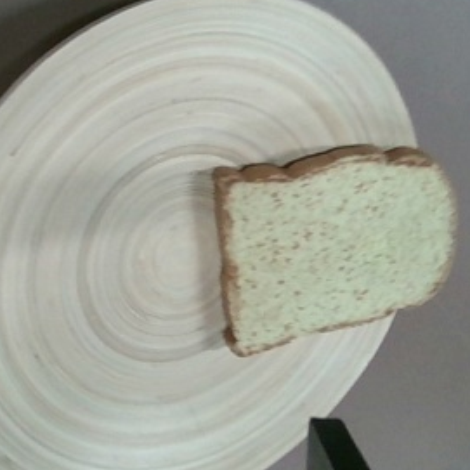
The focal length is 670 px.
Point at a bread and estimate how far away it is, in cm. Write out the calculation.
Pixel: (337, 245)
Endpoints: (221, 264), (455, 222)
Size in pixels = √((455 − 221)² + (264 − 222)²) = 238 px
Real size ≈ 14.8 cm
Distance = focal length × real size / size in pixels = 670 × 14.8 / 238 = 41.7 cm
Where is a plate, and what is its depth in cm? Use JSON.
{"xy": [94, 281], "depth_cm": 36.9}
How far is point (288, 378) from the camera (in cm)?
44.3
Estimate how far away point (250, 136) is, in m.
0.381
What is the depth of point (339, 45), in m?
0.359
